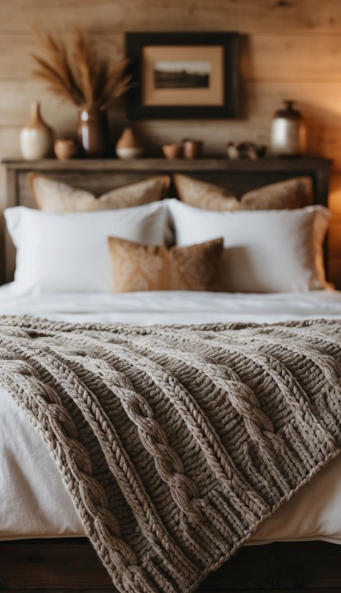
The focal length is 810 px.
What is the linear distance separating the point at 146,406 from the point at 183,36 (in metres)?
2.57

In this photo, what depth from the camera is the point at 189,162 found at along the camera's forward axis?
3785 mm

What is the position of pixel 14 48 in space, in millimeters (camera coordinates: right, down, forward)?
(-775, -1229, 3956)

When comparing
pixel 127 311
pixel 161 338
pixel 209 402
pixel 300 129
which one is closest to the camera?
pixel 209 402

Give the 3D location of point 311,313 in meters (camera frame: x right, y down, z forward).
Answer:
(0.50, 0.06, 2.86)

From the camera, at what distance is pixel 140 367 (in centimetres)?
197

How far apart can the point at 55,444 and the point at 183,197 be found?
83.3 inches

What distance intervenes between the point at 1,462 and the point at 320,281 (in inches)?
75.9

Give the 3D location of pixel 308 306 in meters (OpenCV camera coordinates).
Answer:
(0.51, 0.03, 2.95)

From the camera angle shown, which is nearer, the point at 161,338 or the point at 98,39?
the point at 161,338

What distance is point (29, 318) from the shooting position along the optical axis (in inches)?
100

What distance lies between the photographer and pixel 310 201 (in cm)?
376

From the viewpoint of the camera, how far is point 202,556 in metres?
1.84

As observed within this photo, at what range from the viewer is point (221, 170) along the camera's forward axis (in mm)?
3809

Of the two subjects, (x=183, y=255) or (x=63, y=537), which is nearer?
(x=63, y=537)

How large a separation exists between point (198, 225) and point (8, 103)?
4.23ft

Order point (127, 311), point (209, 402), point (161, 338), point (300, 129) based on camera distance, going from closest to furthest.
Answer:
point (209, 402), point (161, 338), point (127, 311), point (300, 129)

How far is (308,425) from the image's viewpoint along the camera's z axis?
189 centimetres

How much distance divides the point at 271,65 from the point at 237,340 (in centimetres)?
221

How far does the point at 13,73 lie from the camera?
398 centimetres

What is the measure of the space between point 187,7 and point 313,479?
9.09 feet

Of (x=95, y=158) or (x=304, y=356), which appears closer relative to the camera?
(x=304, y=356)

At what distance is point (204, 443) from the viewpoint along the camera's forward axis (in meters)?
1.85
